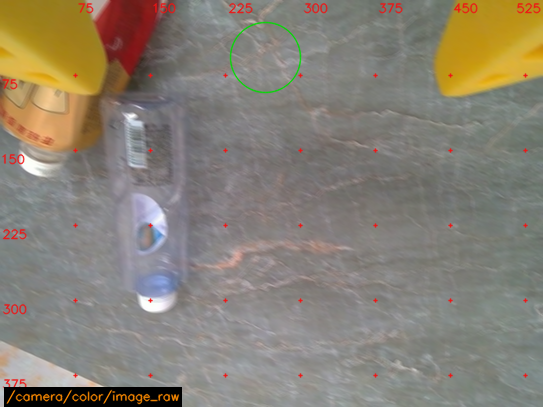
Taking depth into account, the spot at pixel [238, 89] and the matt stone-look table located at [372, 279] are 170mm apart.
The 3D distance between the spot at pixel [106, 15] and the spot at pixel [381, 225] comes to 214mm.
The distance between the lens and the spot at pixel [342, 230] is 246mm.
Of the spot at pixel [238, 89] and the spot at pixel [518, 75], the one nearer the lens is the spot at pixel [518, 75].
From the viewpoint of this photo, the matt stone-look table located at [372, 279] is 253mm away.
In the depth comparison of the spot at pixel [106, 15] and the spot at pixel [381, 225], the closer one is the spot at pixel [106, 15].
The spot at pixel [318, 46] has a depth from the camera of 203mm.
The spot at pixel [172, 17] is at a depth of 225mm.
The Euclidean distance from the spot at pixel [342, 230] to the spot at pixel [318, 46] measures 126mm.
